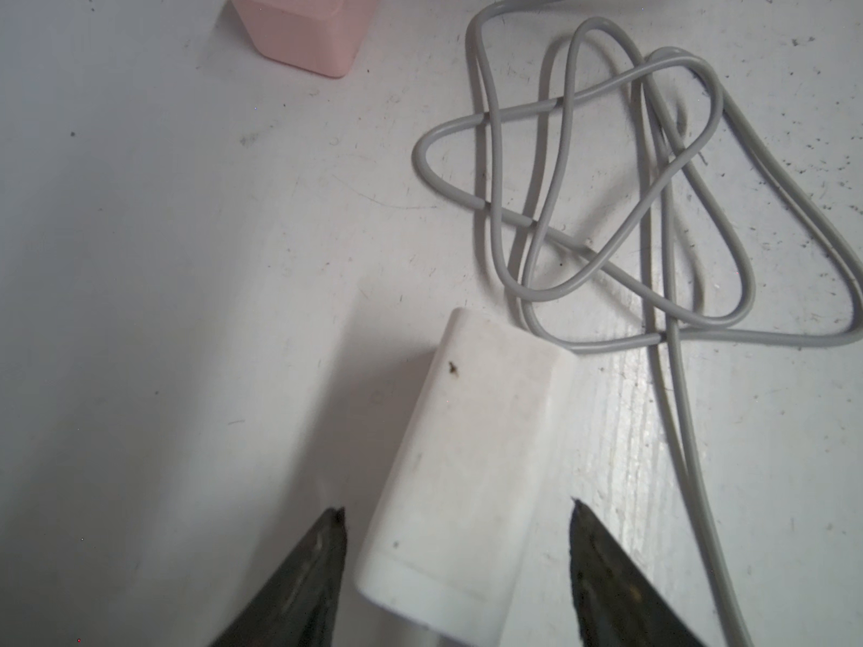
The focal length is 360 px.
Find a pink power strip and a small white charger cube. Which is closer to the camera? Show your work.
Pink power strip: at (308, 34), depth: about 13.7 cm
Small white charger cube: at (440, 553), depth: about 7.4 cm
Compare the depths: 7.4 < 13.7
Closer: small white charger cube
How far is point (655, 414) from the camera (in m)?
0.131
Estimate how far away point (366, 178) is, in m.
0.145
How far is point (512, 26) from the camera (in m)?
0.168
